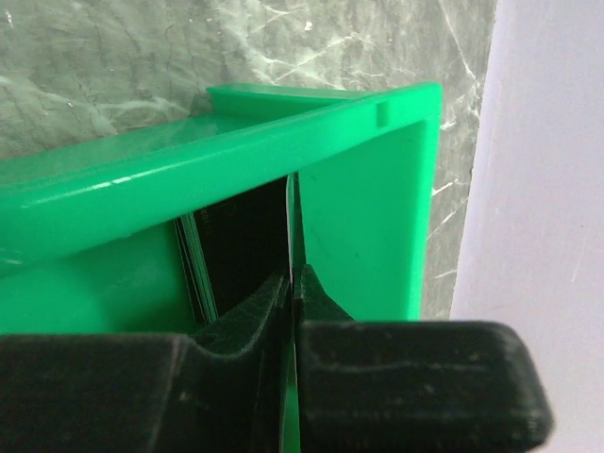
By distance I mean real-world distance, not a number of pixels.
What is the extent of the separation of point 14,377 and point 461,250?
451 mm

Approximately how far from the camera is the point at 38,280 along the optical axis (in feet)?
0.390

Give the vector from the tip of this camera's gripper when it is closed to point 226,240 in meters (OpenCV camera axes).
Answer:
(-0.031, -0.010, 0.002)

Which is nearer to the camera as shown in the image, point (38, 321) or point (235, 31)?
point (38, 321)

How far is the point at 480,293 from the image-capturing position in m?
0.462

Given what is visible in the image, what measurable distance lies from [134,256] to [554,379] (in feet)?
1.605

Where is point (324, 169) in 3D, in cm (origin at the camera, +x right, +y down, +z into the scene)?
(0.6, -2.2, 15.3)

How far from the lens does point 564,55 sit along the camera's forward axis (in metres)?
0.327

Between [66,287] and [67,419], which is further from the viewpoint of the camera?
[66,287]

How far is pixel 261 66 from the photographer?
0.162 metres

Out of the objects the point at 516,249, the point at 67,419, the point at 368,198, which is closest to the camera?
the point at 67,419

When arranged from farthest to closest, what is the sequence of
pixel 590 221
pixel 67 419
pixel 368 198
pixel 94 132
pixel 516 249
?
1. pixel 516 249
2. pixel 590 221
3. pixel 368 198
4. pixel 94 132
5. pixel 67 419

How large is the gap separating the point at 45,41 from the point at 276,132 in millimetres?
83

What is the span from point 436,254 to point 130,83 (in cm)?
32.8

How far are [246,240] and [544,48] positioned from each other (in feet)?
1.127

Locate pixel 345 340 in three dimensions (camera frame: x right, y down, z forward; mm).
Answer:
(3, 11, 34)

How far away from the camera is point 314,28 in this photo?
0.585 ft

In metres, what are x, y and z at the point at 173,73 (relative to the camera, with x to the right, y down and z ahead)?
(-0.050, -0.055, 0.134)

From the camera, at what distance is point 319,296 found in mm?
103

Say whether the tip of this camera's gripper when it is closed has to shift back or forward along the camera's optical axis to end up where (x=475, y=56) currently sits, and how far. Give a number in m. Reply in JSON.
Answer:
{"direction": "forward", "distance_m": 0.171}

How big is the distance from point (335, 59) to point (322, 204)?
0.276 ft

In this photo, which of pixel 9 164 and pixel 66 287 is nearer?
pixel 9 164

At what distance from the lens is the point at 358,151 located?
13.7 cm

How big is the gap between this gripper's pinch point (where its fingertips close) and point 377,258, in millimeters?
31

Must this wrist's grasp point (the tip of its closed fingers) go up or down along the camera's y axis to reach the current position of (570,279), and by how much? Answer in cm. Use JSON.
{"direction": "down", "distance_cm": 4.2}

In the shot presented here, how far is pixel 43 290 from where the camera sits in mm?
121

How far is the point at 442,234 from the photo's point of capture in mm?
376
